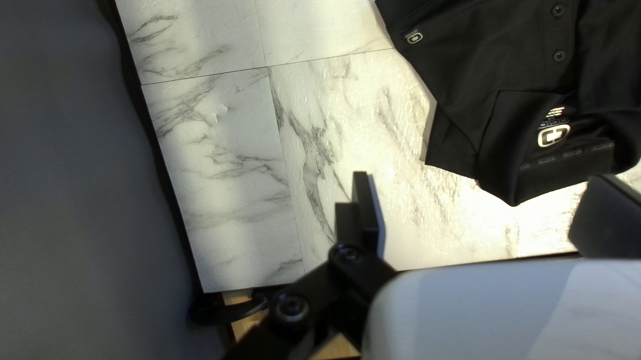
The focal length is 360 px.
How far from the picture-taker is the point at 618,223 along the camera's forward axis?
123 millimetres

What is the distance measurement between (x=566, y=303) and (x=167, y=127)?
46.8 centimetres

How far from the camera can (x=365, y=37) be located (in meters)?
0.42

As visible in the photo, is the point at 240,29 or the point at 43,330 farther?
the point at 240,29

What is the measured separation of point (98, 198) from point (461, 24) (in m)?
0.43

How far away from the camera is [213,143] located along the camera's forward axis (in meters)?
0.46

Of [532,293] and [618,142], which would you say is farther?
[618,142]

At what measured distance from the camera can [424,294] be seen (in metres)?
0.07

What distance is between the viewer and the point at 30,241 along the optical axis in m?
0.30

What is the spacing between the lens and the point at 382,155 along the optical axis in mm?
468

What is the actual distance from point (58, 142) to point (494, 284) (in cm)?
38.9

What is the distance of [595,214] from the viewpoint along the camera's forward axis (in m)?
0.13

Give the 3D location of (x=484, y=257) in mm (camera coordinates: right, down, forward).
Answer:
(235, 99, 521)

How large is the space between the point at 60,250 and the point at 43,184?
0.06m

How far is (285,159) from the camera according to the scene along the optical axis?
1.544 feet

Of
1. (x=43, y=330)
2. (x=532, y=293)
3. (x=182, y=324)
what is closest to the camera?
(x=532, y=293)

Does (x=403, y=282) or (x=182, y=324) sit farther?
(x=182, y=324)

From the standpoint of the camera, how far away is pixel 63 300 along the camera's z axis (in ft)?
1.08

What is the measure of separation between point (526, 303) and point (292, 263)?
1.559ft

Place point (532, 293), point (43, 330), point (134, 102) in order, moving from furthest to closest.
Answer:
point (134, 102)
point (43, 330)
point (532, 293)

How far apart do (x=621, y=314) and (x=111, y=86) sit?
47.3cm

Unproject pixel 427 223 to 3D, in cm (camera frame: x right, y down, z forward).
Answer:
(14.7, 4.8, 50.3)

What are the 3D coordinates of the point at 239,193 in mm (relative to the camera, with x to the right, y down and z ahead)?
(-111, 6, 488)
